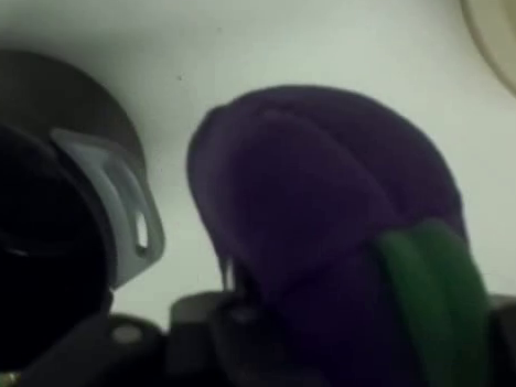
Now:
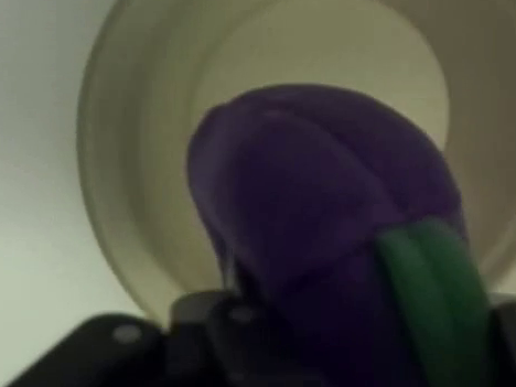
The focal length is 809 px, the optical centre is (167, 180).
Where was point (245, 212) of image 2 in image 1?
on the gripper
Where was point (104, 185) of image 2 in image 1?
out of view
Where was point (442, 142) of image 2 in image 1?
out of view
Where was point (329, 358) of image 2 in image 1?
on the gripper
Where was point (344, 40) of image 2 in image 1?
out of view
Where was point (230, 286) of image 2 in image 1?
on the gripper
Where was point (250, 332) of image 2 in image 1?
on the gripper
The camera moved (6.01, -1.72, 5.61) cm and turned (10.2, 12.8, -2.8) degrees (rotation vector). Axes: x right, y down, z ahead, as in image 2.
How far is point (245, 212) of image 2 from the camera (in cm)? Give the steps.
In image 1: it moves with the camera, so can't triangulate
Depth ≈ 15.0 cm
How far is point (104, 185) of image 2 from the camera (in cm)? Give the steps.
In image 1: out of view, so can't triangulate
Depth ≈ 24.0 cm
